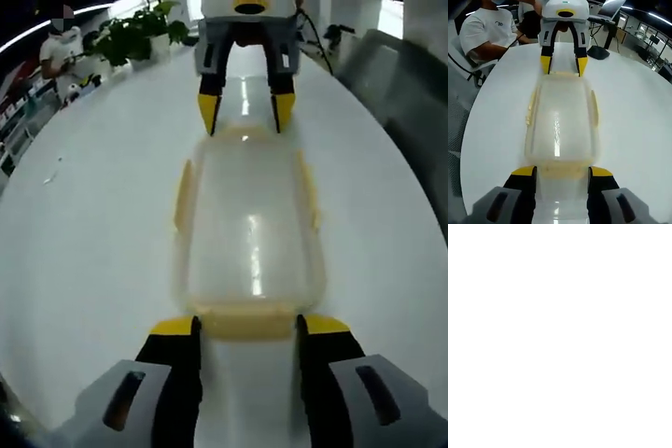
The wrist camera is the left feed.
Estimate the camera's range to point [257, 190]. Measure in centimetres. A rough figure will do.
It's about 18 centimetres away.
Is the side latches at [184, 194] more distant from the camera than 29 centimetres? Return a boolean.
False
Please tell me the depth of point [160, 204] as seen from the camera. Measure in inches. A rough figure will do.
The depth is 7 inches.
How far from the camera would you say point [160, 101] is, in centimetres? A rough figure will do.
Roughly 31 centimetres from the viewpoint.
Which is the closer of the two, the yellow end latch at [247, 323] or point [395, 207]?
The yellow end latch at [247, 323] is closest.
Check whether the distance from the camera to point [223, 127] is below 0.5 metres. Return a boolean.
True
